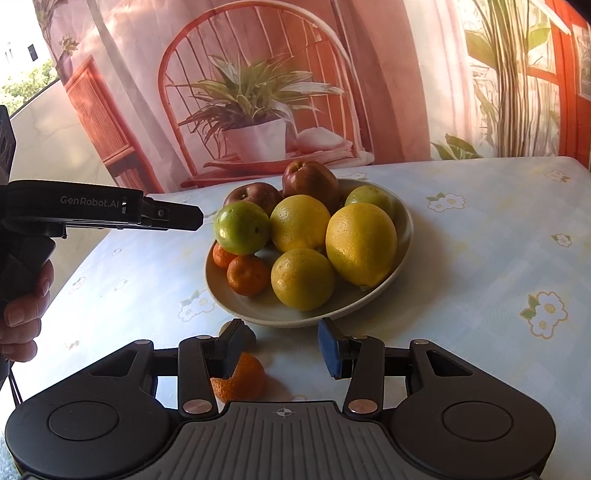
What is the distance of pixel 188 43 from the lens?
414 mm

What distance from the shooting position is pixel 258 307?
0.752 ft

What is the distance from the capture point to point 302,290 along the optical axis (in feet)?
0.640

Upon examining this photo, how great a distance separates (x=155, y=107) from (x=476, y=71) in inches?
25.40

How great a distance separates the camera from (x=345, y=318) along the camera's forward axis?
20.3 cm

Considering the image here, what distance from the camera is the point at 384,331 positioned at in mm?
184

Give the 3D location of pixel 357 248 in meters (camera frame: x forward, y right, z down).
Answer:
(0.190, 0.043, 0.005)

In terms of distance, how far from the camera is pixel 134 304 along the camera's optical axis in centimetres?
29.2

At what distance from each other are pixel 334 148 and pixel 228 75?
0.806ft

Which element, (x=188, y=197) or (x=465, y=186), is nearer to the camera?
(x=465, y=186)

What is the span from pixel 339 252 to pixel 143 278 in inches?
10.56

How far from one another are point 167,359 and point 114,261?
407 millimetres

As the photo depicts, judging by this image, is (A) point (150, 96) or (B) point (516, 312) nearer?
(B) point (516, 312)

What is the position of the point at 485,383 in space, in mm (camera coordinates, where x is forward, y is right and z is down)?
(56, 53, 38)

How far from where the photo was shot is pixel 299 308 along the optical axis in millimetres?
203

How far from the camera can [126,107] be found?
21.25 inches

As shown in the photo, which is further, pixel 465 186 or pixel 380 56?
pixel 380 56

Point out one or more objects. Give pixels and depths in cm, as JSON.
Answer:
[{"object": "table", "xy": [482, 228], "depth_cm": 23.0}]
